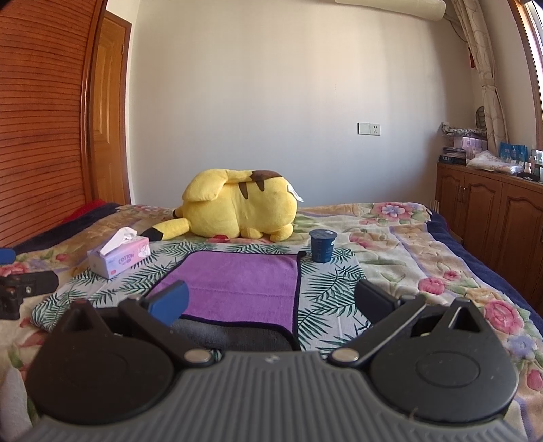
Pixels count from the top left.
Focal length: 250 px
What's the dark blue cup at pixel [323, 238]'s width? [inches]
About 2.0 in across.
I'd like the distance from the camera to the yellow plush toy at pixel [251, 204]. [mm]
Roughly 766 mm.
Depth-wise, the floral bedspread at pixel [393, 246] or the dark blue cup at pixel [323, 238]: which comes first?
Closer: the dark blue cup
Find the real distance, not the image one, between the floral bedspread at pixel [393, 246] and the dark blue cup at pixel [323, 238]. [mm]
Somewhere around 288 mm.
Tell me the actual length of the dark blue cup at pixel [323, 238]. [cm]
Somewhere around 7.9 cm.
